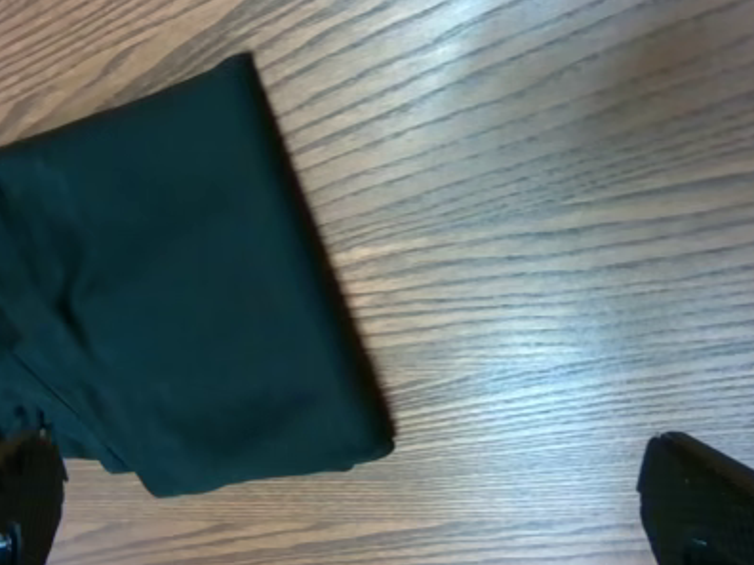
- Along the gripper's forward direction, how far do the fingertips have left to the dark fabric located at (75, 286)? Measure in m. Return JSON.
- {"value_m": 0.227}
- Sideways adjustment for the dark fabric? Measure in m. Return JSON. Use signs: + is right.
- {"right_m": -0.154}
